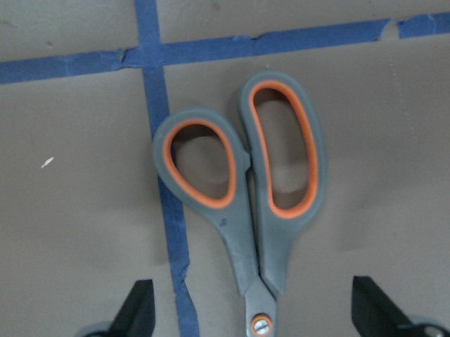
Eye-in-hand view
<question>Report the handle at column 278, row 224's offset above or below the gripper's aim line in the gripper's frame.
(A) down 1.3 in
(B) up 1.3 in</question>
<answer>B</answer>
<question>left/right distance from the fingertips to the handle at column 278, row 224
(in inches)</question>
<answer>Right 0.5 in.</answer>
